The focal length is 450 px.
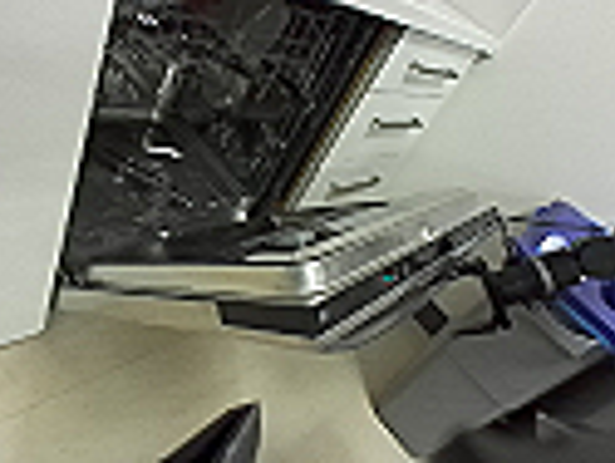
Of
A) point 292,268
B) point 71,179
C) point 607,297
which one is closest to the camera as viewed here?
point 292,268

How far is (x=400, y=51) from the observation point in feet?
3.06

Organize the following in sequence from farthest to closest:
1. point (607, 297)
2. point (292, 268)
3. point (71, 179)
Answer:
point (607, 297) → point (71, 179) → point (292, 268)

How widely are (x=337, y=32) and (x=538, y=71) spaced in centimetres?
65.4

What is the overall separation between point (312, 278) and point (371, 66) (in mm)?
630

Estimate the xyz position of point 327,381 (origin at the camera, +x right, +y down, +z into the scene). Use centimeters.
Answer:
(5.7, 43.2, 128.2)

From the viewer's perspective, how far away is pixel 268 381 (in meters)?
1.19

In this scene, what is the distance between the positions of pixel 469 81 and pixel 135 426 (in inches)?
49.99

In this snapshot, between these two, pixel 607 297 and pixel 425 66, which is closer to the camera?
pixel 607 297

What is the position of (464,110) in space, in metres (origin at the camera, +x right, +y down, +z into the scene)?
(0.484, -0.371, 1.359)

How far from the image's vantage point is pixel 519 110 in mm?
1266

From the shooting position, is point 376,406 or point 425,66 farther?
point 376,406

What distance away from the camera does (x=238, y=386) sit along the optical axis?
1137mm

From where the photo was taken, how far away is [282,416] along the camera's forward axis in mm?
1137

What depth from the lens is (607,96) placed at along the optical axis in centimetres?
113.2

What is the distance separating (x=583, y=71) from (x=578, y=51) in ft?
0.17

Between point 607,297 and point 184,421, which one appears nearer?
point 607,297

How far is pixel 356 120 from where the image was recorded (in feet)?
3.36

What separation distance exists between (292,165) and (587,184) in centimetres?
81.8

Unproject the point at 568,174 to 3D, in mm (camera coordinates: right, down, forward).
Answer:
(728, -158, 1226)

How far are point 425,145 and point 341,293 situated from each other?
1106mm

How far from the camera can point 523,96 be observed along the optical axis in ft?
4.10

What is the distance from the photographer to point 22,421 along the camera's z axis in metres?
0.88
